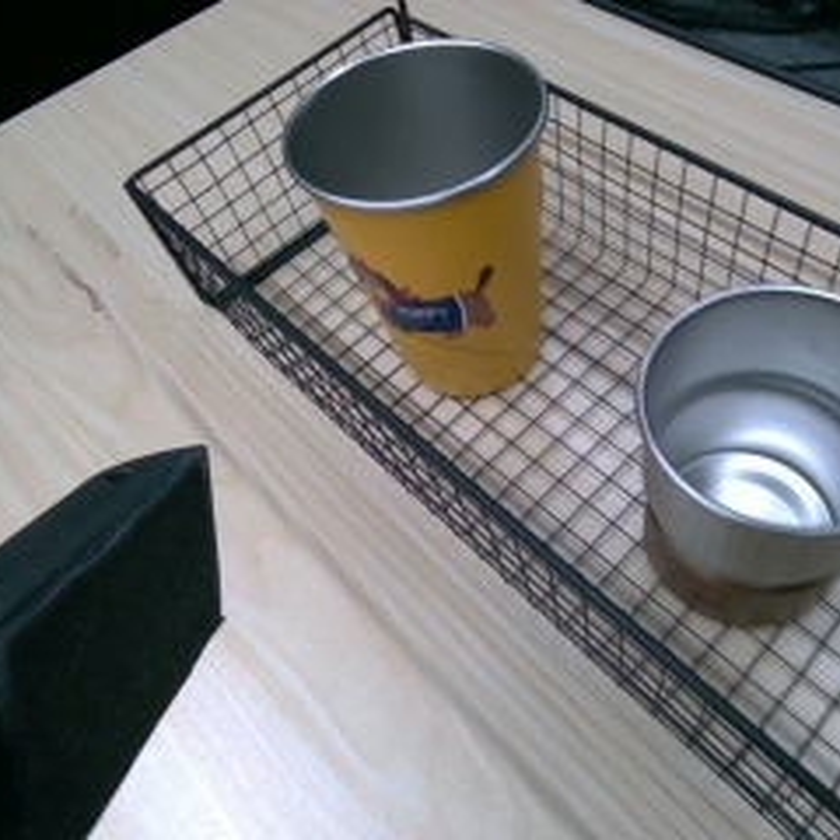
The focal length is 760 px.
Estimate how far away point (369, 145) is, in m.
0.28
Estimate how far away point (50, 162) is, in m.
0.44
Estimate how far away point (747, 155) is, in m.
0.37
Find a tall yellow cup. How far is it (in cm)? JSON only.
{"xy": [439, 211], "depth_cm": 21.7}
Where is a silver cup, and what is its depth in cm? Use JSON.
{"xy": [789, 435], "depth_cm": 26.0}
